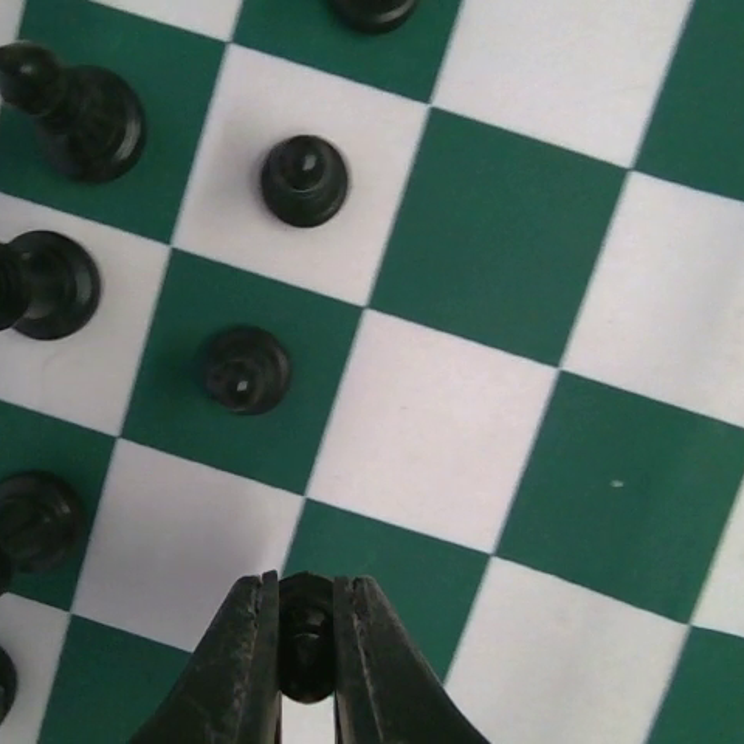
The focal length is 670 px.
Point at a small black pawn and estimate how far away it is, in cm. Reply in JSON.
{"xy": [306, 622], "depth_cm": 9.3}
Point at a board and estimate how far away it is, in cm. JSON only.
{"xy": [623, 389], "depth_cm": 12.1}
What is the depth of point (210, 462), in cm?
12.7
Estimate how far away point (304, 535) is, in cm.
12.8
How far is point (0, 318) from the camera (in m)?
0.097
